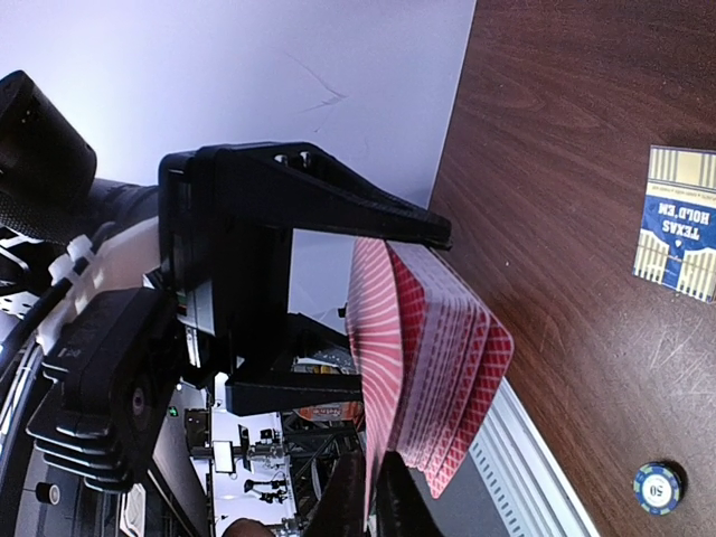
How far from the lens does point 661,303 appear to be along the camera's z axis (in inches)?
8.29

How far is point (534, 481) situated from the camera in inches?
12.74

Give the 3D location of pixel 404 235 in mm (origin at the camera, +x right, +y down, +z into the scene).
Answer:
(13, -10, 121)

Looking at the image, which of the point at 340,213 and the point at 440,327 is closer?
the point at 440,327

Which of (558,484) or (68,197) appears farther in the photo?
(558,484)

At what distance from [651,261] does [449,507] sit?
0.46 m

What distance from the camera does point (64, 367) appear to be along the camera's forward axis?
59mm

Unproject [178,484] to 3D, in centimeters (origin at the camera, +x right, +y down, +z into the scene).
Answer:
(-221.4, 262.2, 365.1)

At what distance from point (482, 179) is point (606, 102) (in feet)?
0.64

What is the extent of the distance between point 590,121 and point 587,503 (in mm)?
334

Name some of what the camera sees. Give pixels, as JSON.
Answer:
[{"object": "top card", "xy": [375, 369]}]

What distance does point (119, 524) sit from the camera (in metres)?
2.98

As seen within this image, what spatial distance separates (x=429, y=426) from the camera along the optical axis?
0.10 m

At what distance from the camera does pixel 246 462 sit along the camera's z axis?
3.03m

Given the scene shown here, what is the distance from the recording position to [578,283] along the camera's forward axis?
0.29m

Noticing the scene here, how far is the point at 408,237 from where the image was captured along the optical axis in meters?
0.12

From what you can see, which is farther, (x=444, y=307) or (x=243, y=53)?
(x=243, y=53)

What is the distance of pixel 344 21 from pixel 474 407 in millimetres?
502
